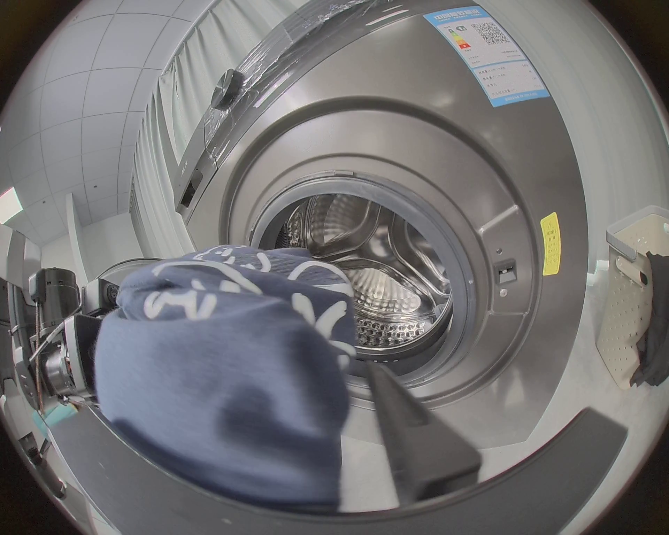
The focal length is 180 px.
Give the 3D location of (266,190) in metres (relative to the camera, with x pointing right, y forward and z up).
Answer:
(-0.088, 0.214, 0.099)

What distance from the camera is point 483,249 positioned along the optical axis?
13.4cm

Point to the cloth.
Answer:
(223, 376)

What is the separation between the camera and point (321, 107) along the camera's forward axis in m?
0.138

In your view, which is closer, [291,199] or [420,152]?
[420,152]

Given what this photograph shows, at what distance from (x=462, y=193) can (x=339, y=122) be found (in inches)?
5.04

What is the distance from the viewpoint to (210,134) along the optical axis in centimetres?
19.3

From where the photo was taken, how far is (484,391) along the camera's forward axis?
17.2 centimetres

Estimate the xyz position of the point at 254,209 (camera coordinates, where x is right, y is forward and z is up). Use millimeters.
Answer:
(-114, 237, 81)

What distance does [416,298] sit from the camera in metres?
0.489

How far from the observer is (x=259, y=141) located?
179mm

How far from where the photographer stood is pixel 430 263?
432 mm

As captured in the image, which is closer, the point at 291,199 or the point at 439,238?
the point at 439,238

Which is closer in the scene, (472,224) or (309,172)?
(472,224)

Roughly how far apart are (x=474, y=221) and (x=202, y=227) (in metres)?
0.419

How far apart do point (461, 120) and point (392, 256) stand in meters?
0.380

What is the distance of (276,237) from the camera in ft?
0.929
